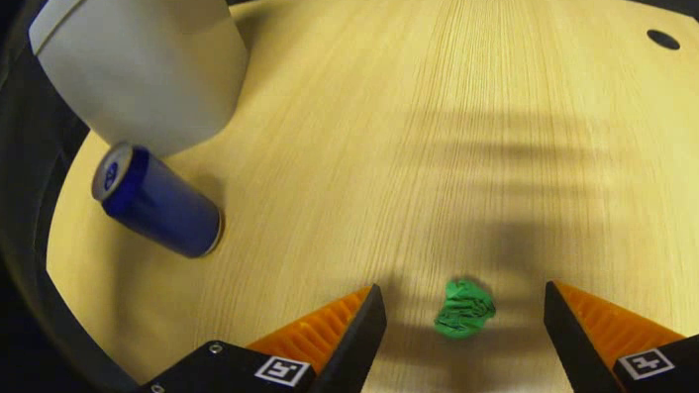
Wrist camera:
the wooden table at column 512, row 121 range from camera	21.5 centimetres
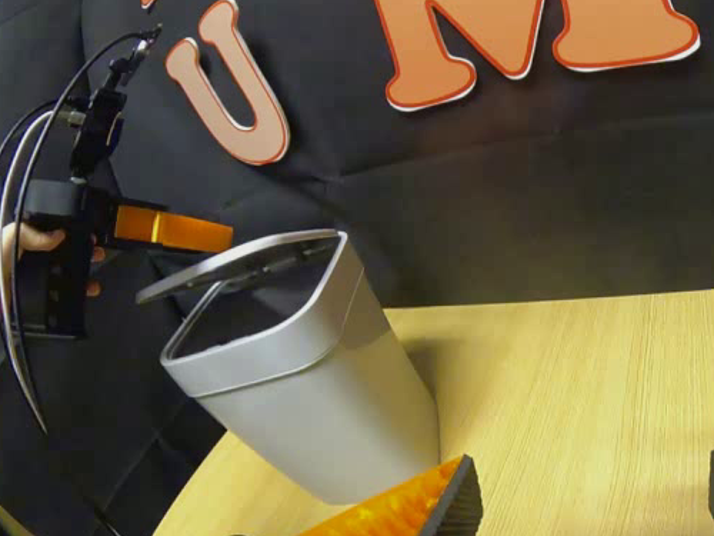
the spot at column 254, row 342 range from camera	40.8 centimetres
